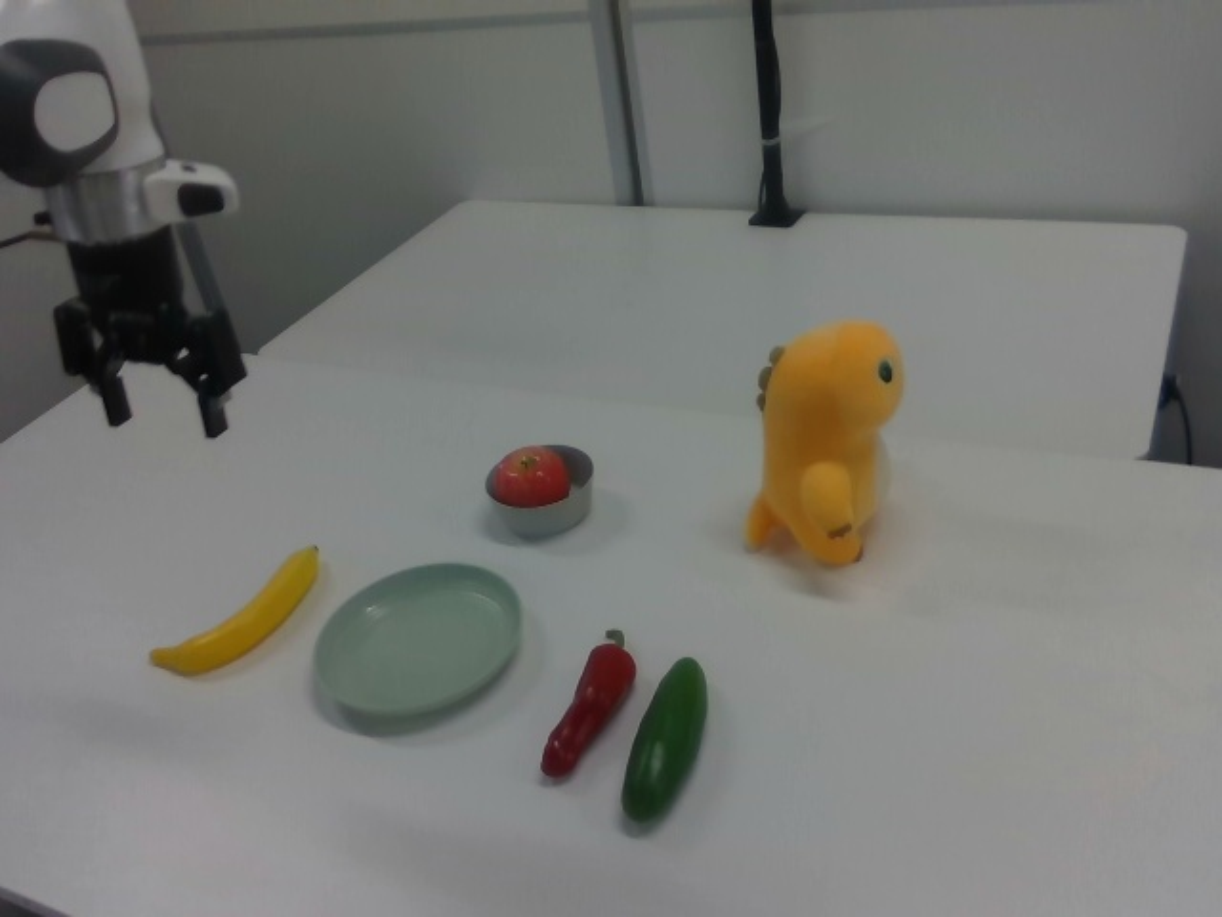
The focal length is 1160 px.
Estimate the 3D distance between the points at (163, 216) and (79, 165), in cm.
8.6
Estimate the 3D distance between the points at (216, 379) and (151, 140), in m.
0.179
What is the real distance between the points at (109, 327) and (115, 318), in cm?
1.1
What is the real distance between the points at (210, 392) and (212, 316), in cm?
6.3
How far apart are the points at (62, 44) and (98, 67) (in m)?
0.024
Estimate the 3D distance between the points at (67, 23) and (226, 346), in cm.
24.7
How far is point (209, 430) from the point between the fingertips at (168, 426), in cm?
5.0
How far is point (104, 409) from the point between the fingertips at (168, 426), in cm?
5.6
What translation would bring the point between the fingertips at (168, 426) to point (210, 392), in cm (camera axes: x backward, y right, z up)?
4.1, 4.8, 2.6
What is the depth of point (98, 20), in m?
0.772
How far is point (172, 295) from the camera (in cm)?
87.7
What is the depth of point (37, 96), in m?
0.707
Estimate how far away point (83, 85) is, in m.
0.739
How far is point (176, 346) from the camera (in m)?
0.894
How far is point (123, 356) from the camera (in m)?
0.909
